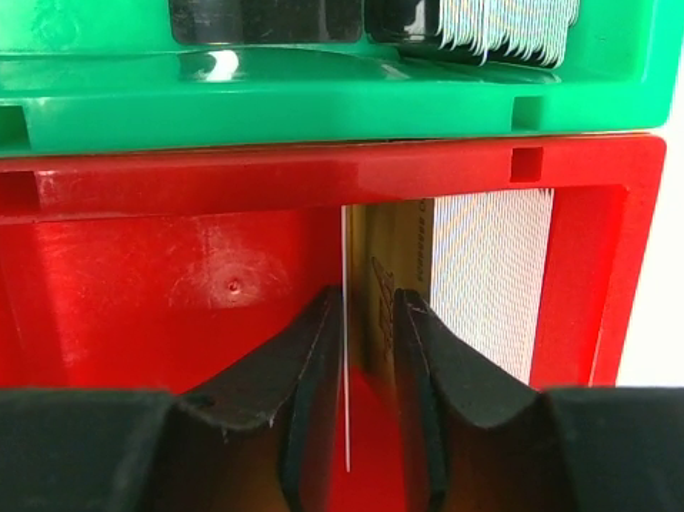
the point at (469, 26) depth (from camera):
11.6 centimeters.
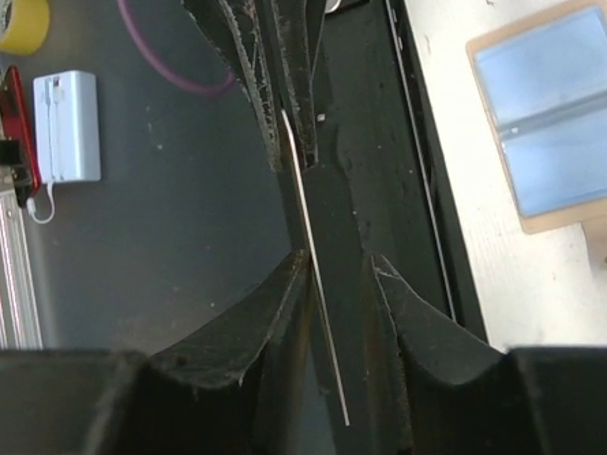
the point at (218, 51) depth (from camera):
17.2 centimeters.
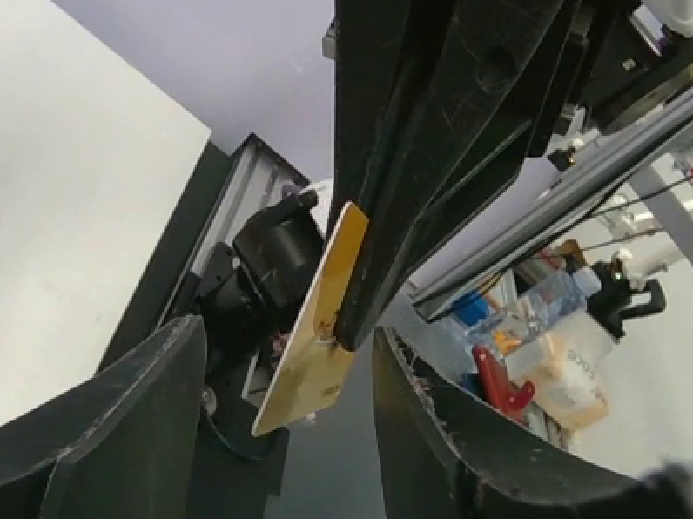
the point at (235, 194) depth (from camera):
72.6 centimeters.
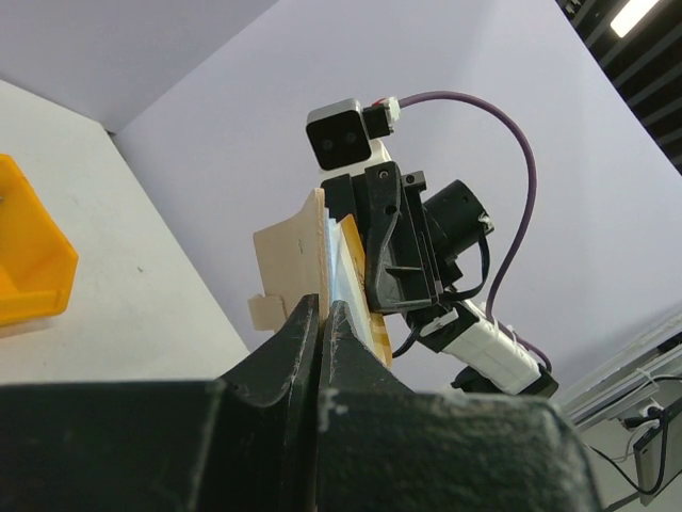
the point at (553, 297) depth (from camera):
85.9 centimeters.
